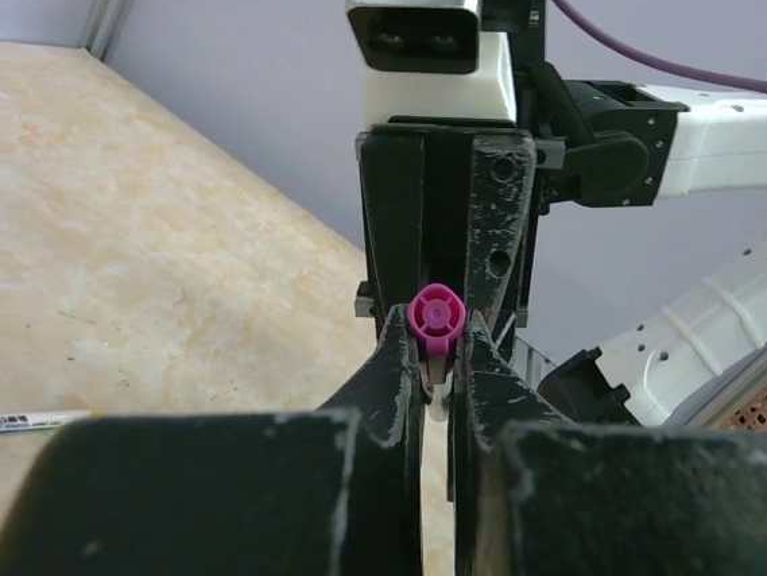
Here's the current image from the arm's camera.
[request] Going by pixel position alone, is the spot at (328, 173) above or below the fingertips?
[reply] In the image, the spot at (328, 173) is above the fingertips.
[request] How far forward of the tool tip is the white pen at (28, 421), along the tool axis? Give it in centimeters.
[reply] Roughly 3.2 cm ahead of the tips.
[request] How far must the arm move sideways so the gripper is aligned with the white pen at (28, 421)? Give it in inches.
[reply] About 9.1 in left, I think.
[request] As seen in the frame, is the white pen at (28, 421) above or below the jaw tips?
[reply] In the frame, the white pen at (28, 421) is below the jaw tips.
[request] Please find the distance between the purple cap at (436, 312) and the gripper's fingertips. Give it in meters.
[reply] Around 0.026 m, I'd say.
